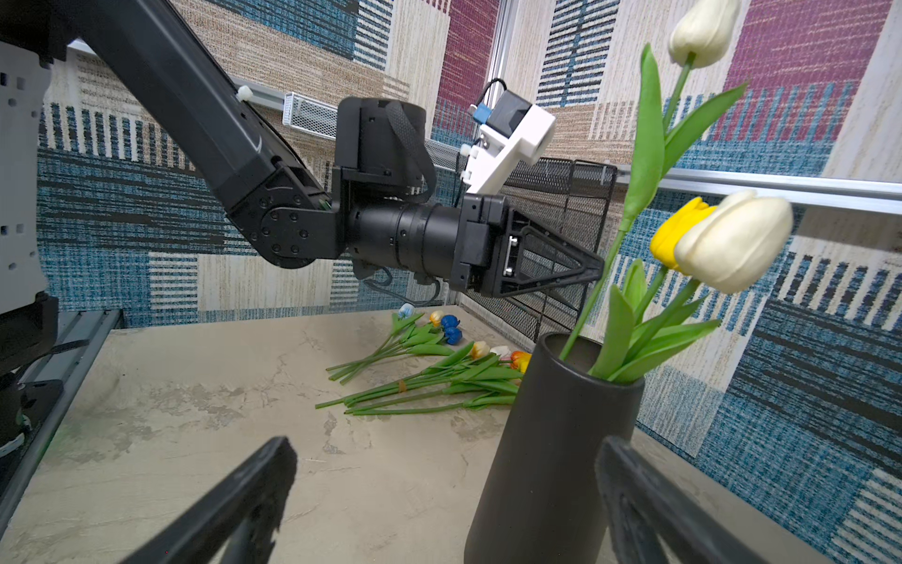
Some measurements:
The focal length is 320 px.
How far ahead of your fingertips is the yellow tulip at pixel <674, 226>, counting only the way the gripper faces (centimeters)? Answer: 13.6
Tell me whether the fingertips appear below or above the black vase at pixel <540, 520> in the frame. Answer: above
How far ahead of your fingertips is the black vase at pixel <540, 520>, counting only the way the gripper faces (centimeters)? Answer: 6.0
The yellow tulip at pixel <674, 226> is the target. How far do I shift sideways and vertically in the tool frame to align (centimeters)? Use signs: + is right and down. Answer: +15.1, -2.3
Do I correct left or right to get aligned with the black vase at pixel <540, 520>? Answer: right
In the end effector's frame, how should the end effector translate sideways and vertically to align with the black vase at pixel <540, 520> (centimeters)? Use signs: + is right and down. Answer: +6.5, +14.5
